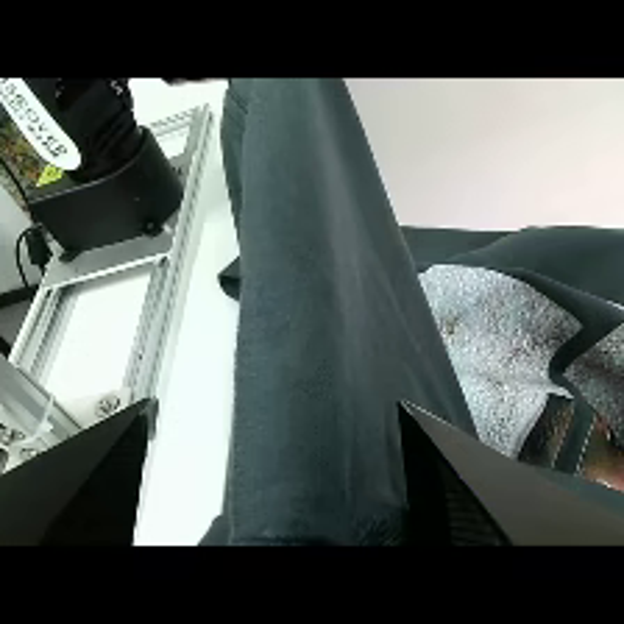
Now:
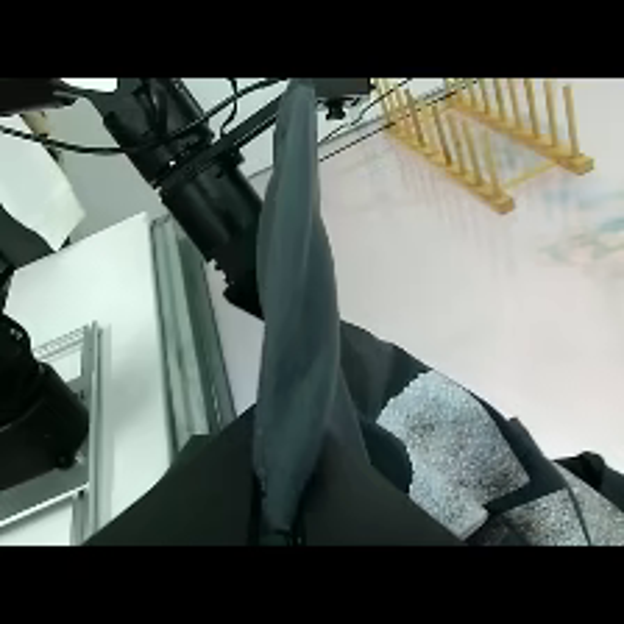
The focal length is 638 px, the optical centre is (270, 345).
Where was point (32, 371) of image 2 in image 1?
[129, 130]
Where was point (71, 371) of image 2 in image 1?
[176, 149]
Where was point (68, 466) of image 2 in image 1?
[154, 234]
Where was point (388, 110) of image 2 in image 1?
out of view
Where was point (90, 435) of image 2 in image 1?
[181, 211]
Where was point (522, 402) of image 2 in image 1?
out of view
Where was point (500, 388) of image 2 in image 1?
out of view
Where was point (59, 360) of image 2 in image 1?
[167, 140]
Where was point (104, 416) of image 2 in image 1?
[198, 195]
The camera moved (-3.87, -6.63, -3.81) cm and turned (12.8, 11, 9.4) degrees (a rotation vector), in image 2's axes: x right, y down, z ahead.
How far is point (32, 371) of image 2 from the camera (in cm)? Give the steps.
In image 1: (129, 130)
Lens distortion: small
Without the rotation = (129, 130) rotated by (-12.8, -11, -9.4) degrees = (-20, 307)
Shift in y = 307 - 371 = -64 px
Pixels from centre = 307 - 345 = -38 px
Depth = (focal length × move down - pixels from centre × move ahead) / shift = (638 × (-6.63) - (-38) × (-3.81)) / (-64) = (-4229.94 - 144.78) / (-64) = -4374.72 / (-64) = 68.4 cm
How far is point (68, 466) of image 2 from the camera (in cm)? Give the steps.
In image 1: (154, 234)
Lens distortion: small
Without the rotation = (154, 234) rotated by (-12.8, -11, -9.4) degrees = (17, 407)
Shift in y = 407 - 466 = -59 px
Pixels from centre = 407 - 345 = 62 px
Depth = (focal length × move down - pixels from centre × move ahead) / shift = (638 × (-6.63) - 62 × (-3.81)) / (-59) = (-4229.94 - (-236.22)) / (-59) = -3993.72 / (-59) = 67.7 cm
